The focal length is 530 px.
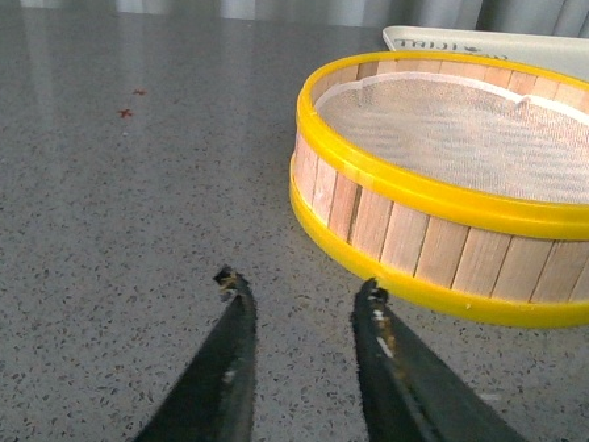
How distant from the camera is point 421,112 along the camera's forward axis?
0.39 meters

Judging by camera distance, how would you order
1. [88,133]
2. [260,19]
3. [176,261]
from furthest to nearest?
[260,19]
[88,133]
[176,261]

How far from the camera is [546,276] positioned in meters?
0.24

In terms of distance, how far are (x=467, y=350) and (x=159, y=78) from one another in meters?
0.39

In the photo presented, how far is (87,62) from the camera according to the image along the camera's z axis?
20.85 inches

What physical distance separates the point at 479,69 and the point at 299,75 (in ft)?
0.65

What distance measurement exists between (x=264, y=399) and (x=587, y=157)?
0.27 meters

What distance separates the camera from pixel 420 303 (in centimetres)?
26.4

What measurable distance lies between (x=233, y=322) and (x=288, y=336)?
0.16 meters

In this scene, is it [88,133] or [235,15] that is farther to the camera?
[235,15]

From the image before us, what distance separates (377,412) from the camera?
0.09 meters

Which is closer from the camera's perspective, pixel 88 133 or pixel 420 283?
pixel 420 283

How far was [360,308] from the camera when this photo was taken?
0.310 ft

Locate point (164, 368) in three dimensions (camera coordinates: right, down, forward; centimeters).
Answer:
(-5.4, 6.1, 21.7)

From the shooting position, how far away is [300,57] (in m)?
0.60

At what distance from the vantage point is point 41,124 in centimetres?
39.7

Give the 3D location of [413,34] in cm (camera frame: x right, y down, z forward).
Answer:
(16.0, -25.2, 71.3)

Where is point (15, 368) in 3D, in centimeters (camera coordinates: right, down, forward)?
(-11.5, 6.1, 20.9)

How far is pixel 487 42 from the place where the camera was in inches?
28.07

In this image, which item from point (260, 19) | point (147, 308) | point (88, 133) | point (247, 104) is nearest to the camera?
point (147, 308)

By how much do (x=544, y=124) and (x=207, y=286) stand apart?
0.899ft

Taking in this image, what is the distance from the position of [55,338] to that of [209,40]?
0.49 metres

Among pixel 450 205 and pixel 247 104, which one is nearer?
pixel 450 205
